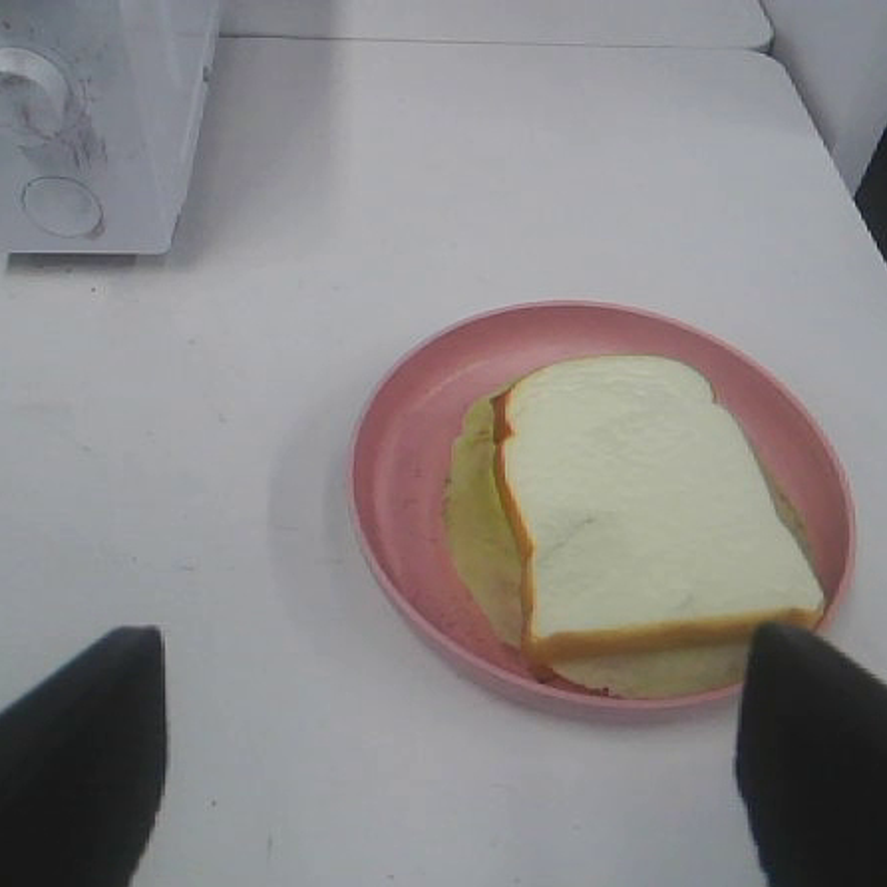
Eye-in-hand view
If the round button located at (62, 207) were shoved to the left across the picture, would it head toward the edge or the middle?
(A) the edge
(B) the middle
Answer: (A)
Assuming x increases rightward, does the round button located at (62, 207) have a larger x-coordinate than the image's centre pixel?
(A) no
(B) yes
Answer: (A)
